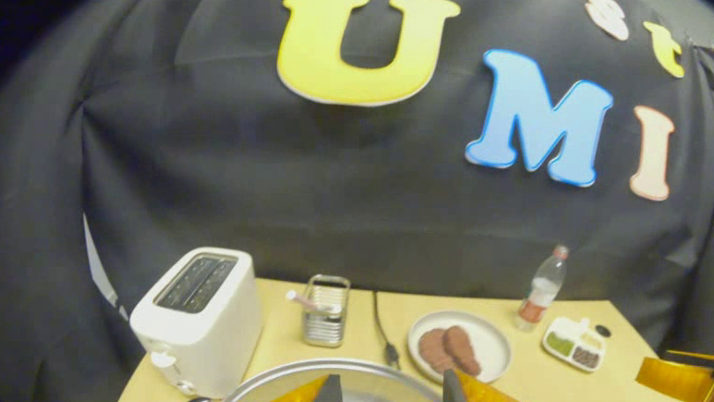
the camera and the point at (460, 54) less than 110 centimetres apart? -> yep
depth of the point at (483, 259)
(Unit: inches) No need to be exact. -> That's 24 inches.
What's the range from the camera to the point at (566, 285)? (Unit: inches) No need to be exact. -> Roughly 25 inches from the viewpoint.
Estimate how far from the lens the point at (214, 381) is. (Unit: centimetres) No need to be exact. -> The point at (214, 381) sits about 30 centimetres away.
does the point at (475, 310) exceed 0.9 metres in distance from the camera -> nope
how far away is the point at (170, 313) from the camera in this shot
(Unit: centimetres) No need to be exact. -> The point at (170, 313) sits about 30 centimetres away.
